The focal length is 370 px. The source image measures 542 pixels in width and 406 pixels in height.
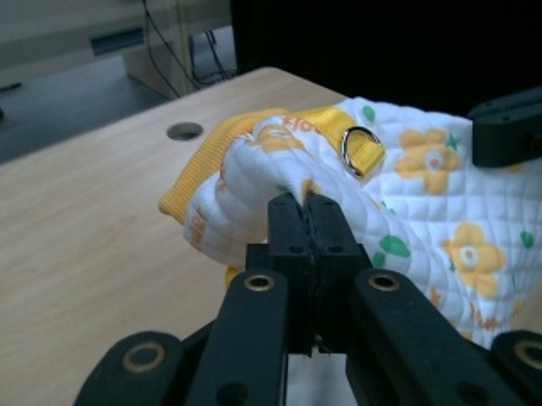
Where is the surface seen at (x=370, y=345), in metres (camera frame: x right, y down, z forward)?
(0.018, 0.026, 0.067)

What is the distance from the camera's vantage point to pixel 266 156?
12.2 cm

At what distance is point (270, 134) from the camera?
5.55 inches

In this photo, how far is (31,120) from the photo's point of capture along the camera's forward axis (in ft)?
5.05

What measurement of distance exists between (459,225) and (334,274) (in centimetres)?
11.4

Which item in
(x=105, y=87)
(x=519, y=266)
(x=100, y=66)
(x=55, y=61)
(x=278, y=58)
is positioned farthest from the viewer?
(x=100, y=66)

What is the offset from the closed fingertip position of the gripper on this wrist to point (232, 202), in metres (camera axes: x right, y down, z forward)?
(-0.021, -0.008, 0.023)

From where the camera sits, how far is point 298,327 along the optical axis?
0.260 ft

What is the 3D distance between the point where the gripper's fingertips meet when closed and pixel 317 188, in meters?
0.01

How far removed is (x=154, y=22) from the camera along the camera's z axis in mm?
1349

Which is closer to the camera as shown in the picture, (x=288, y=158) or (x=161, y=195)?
(x=288, y=158)

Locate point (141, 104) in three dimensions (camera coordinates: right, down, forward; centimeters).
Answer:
(-59.6, -45.5, 167.4)

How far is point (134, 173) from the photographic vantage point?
42.9cm

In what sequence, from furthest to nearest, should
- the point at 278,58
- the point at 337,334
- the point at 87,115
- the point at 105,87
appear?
the point at 105,87
the point at 87,115
the point at 278,58
the point at 337,334

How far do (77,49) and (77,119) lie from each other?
396 mm

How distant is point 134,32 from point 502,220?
1.46 m

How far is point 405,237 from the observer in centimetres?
13.1

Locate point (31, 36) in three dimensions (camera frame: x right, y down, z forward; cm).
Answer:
(-76.3, -53.1, 114.3)

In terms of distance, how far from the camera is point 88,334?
27.9cm

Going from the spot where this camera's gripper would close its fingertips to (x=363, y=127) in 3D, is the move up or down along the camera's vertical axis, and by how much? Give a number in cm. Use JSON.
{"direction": "up", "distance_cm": 4.1}

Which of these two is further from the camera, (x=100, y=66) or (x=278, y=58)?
(x=100, y=66)

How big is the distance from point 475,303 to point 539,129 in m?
0.08

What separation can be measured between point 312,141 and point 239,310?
10.0 centimetres

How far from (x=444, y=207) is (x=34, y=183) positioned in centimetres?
42.4

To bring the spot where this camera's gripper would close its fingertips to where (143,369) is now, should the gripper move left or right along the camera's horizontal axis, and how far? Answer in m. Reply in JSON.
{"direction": "left", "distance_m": 0.026}

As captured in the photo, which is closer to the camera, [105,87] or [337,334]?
[337,334]

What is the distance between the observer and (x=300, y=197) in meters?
0.11
